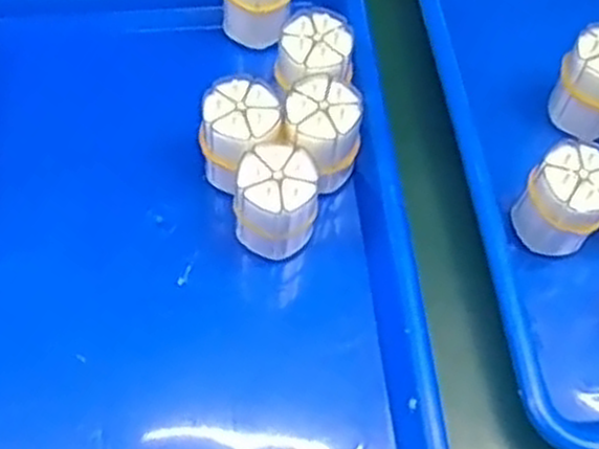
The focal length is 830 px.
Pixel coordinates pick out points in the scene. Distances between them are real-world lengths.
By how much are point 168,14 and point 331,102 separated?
0.152m

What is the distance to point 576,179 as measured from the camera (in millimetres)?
394

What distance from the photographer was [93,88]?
493mm

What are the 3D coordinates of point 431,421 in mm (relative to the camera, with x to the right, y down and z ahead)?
(60, 89, 376)

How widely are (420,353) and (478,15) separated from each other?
0.797ft

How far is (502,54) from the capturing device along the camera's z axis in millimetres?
520

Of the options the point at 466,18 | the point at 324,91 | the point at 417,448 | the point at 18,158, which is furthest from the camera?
the point at 466,18

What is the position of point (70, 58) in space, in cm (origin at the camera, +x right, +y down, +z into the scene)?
(-13.7, -10.0, 49.4)

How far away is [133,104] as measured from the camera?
497 millimetres

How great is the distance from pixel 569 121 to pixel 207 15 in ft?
0.733

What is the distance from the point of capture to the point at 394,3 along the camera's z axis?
1.741 feet

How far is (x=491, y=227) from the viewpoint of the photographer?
428 mm

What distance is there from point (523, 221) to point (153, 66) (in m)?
0.237

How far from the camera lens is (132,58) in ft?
1.647

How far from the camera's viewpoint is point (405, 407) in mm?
385

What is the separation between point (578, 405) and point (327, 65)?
0.209 meters

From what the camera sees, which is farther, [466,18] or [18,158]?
[466,18]

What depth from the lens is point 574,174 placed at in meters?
0.394

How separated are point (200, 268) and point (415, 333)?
0.380ft

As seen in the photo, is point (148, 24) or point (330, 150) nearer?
point (330, 150)

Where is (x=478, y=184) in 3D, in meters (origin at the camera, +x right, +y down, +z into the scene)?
(0.095, -0.021, 0.441)

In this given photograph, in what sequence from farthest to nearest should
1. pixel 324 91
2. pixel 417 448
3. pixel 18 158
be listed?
pixel 18 158 → pixel 324 91 → pixel 417 448

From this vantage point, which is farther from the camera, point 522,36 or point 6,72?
point 522,36
